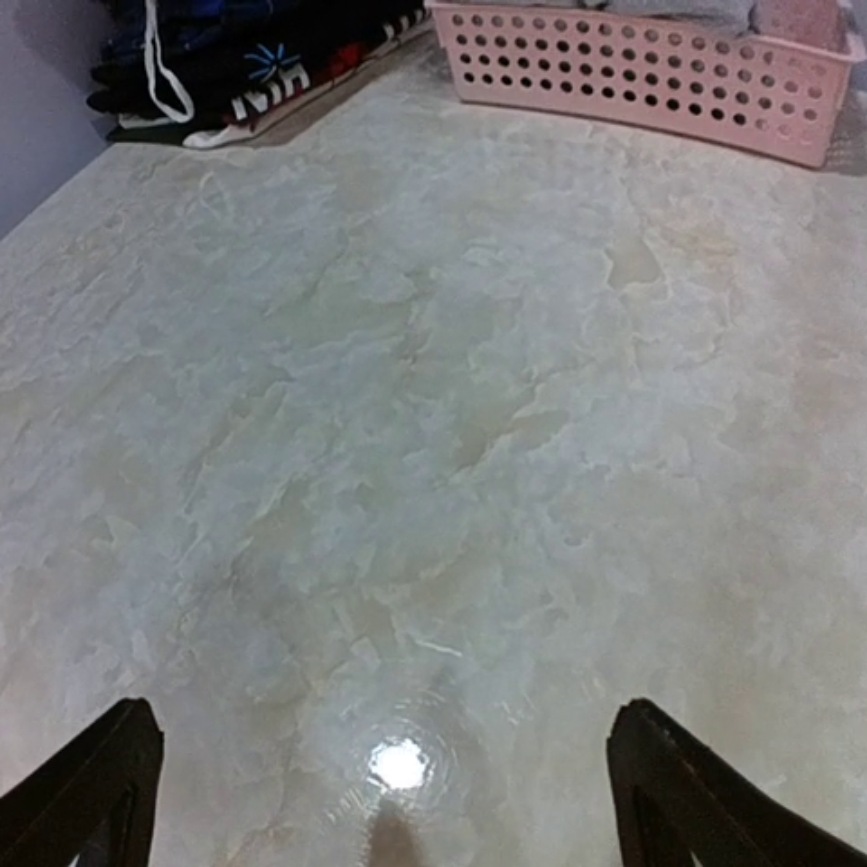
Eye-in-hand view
Q: Give the horizontal offset in the image from the fingertips to the pink lattice basket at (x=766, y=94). Give it in centimeters. Return JSON. Positive means left.
A: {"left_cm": -23}
Q: How far past the fingertips, in the pointing direction, is the pink lattice basket (centimeters)? Return JSON.
A: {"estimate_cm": 28}
